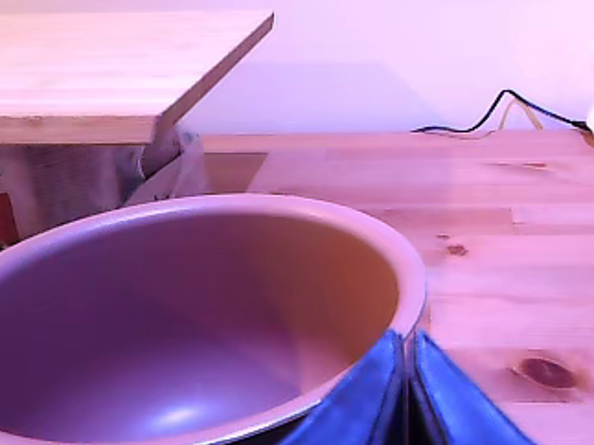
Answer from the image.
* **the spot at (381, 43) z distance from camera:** 83.5 centimeters
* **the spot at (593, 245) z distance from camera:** 60.6 centimeters
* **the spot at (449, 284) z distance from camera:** 57.3 centimeters
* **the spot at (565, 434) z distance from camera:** 41.2 centimeters
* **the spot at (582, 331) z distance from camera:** 50.0 centimeters
